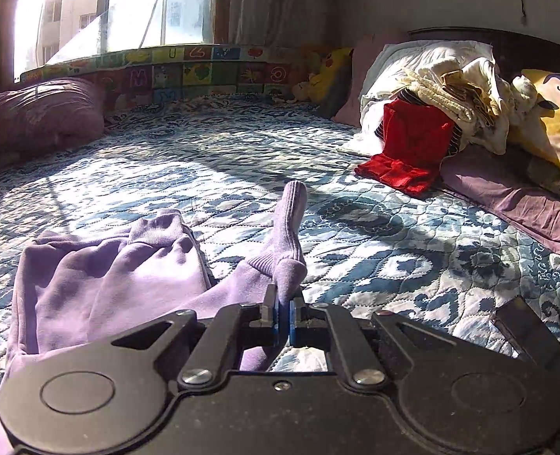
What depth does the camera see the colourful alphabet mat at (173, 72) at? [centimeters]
144.1 centimeters.
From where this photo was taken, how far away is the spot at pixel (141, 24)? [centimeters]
121.0 centimeters.
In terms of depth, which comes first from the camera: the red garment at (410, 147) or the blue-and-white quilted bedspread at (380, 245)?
The blue-and-white quilted bedspread.
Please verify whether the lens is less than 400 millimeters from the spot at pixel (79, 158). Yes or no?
No.
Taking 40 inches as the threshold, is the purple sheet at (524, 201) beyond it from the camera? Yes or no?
No.
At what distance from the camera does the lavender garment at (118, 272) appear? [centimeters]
28.7 centimeters.
